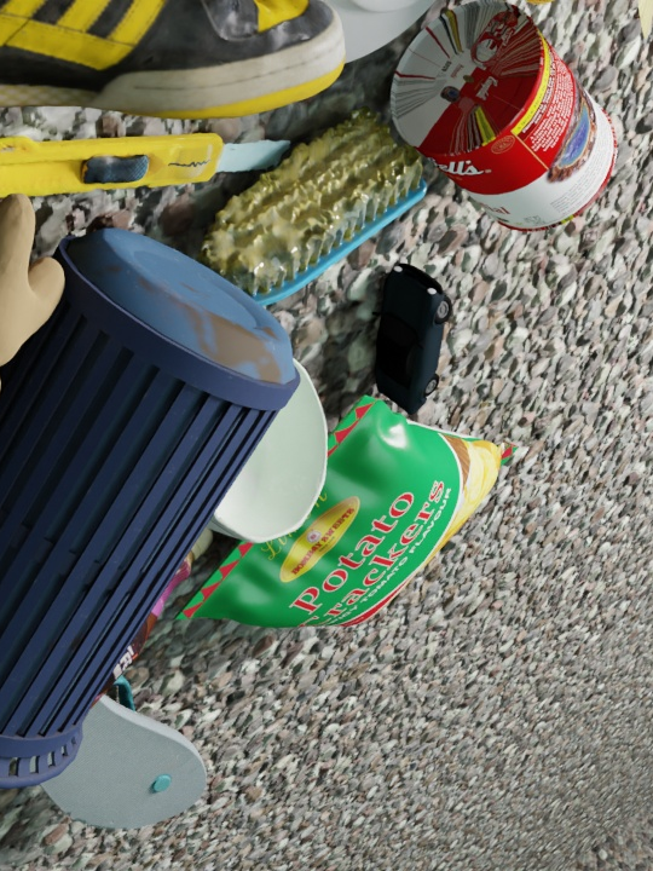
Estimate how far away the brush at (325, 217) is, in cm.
60.1
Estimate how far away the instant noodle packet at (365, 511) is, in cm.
79.6
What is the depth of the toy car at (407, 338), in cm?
73.3
